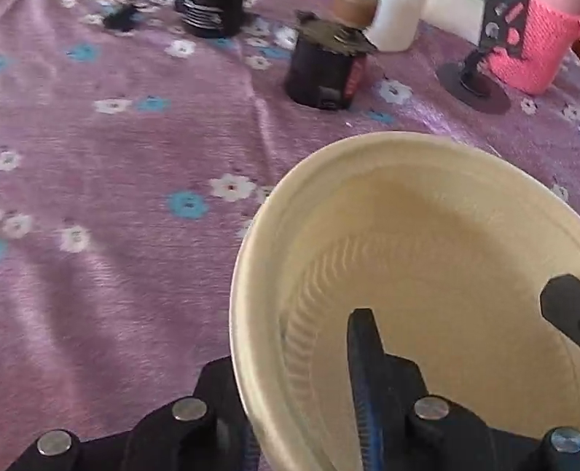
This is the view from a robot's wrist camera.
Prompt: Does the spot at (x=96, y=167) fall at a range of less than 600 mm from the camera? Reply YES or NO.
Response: YES.

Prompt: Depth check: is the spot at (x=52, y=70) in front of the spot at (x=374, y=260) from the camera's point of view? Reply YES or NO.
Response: NO.

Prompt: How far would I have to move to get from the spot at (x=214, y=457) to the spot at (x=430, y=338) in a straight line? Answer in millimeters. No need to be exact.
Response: About 99 mm.

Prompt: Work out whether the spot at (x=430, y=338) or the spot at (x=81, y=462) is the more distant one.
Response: The spot at (x=430, y=338).

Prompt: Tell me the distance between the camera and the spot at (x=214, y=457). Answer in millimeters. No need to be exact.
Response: About 74 mm.

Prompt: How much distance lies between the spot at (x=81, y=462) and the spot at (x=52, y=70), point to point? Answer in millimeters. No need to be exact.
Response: About 340 mm.

